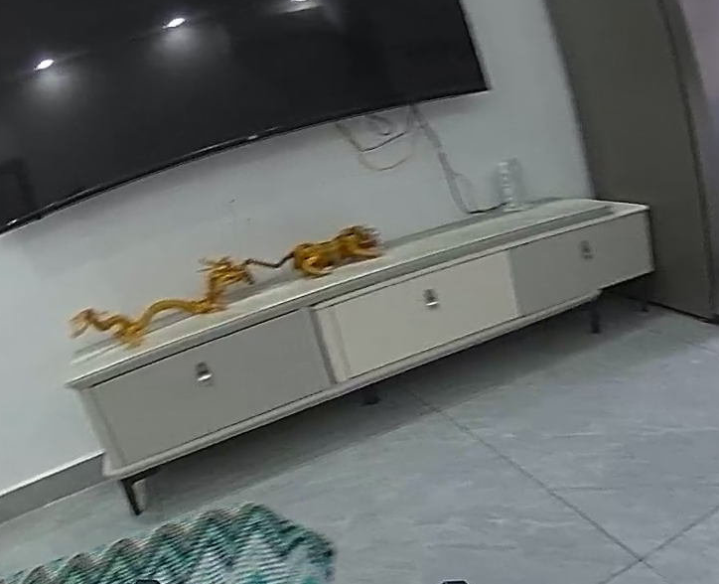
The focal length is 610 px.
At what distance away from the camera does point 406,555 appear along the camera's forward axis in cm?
108.4

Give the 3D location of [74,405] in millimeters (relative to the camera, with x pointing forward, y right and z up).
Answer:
(1640, -836, -308)

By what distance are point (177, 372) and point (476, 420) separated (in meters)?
0.769

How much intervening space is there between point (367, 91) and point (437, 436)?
1017 millimetres

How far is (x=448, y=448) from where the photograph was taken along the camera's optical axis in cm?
144.1

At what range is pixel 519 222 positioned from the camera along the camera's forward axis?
72.26 inches

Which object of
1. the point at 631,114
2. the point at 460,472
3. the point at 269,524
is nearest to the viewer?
the point at 269,524

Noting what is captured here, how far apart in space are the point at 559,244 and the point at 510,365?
0.400 metres

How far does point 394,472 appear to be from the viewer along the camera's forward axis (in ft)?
4.535

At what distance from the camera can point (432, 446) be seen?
145.8 cm

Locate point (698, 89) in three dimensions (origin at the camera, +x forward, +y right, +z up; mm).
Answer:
(1554, 997, 656)

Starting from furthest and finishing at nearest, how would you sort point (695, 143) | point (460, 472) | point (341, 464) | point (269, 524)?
point (695, 143), point (341, 464), point (460, 472), point (269, 524)

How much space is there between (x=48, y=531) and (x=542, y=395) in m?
1.433

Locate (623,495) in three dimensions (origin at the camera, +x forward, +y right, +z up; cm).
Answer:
(109.7, 53.8, -37.6)

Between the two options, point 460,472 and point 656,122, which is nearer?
point 460,472

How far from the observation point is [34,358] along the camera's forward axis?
1.580 m

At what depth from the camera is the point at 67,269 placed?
5.196 feet

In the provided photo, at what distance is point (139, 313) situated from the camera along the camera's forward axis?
5.489 ft

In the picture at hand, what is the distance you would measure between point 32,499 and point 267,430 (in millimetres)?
780

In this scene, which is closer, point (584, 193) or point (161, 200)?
point (161, 200)

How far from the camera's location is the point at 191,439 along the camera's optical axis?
4.866ft

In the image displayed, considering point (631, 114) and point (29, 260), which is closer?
point (29, 260)

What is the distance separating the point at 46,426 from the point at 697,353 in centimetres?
195.4
